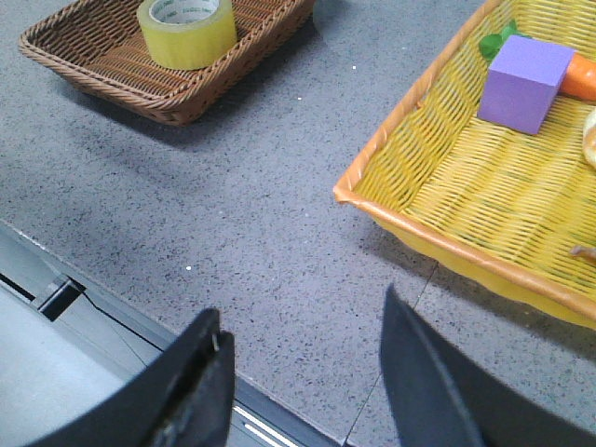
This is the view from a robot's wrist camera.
Q: lateral offset of the yellow basket at (491, 199) from the end effector's fingertips.
Answer: Right by 6 inches
The yellow basket at (491, 199): still ahead of the fingertips after they advance 7 inches in the direction they face?
Answer: Yes
